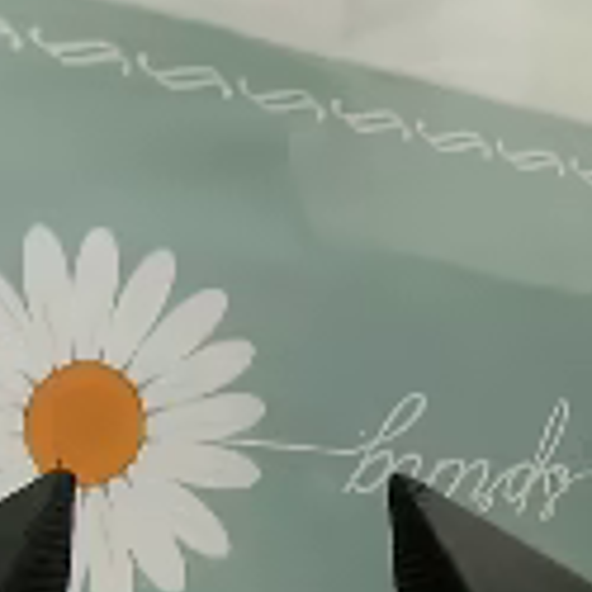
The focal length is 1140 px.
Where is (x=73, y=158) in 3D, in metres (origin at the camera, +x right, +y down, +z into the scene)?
(-0.068, -0.042, 0.346)

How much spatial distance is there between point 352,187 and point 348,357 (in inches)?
2.31

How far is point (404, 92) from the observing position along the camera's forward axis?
40.6 centimetres

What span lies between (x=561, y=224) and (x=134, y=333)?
0.177 metres

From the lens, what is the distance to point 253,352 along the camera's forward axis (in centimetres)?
37.0

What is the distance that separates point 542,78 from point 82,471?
22.8 cm

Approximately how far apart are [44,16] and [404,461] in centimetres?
18.9

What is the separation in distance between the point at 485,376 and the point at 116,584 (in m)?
0.154

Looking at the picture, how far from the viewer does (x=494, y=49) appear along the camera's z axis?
1.397 ft

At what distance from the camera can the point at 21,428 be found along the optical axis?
33.2cm

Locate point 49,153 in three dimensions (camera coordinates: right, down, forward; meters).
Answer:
(-0.074, -0.043, 0.343)

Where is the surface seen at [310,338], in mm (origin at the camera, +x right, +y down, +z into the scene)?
(5, 14, 381)

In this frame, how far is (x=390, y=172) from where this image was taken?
1.315 feet

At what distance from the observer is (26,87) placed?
1.117 ft

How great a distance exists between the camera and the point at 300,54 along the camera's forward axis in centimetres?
38.7

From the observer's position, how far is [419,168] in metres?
0.407

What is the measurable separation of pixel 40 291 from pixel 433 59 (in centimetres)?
16.8

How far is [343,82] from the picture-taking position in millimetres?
394
